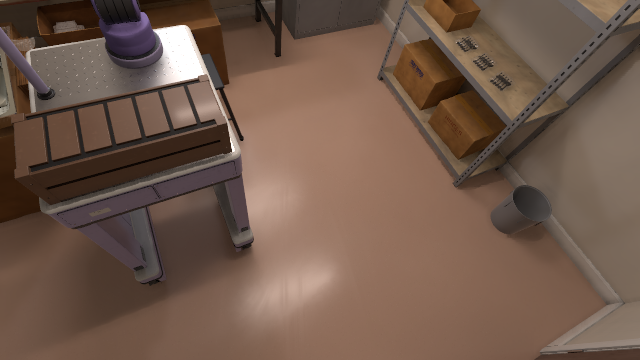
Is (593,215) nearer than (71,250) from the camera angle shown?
No

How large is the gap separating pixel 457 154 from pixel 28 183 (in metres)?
2.20

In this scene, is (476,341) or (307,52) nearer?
(476,341)

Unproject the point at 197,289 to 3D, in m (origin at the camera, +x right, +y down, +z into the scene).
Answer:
(-0.646, 0.578, 1.760)

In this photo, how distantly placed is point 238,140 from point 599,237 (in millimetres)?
2275

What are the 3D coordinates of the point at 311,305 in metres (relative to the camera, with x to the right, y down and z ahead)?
(-0.046, 0.674, 1.791)

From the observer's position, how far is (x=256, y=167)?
85.51 inches

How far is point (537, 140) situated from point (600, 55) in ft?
1.89

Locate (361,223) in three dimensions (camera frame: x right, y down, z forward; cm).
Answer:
(25.7, 27.0, 206.8)

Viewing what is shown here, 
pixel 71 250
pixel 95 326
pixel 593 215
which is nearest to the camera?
pixel 95 326

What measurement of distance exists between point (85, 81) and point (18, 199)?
101.9cm

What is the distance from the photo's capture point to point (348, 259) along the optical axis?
194.3 cm

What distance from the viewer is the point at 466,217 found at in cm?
218.3

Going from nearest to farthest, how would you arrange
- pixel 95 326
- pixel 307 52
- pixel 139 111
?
pixel 139 111
pixel 95 326
pixel 307 52

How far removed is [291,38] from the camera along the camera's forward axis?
284.3 centimetres

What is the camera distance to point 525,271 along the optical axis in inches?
80.54

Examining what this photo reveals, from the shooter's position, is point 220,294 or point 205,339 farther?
point 220,294

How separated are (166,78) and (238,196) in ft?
1.72

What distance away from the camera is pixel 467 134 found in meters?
2.13

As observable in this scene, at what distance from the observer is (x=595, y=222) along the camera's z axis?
1926 millimetres

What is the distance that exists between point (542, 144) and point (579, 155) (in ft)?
0.71

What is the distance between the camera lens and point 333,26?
2.89 m

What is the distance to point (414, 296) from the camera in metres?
1.89
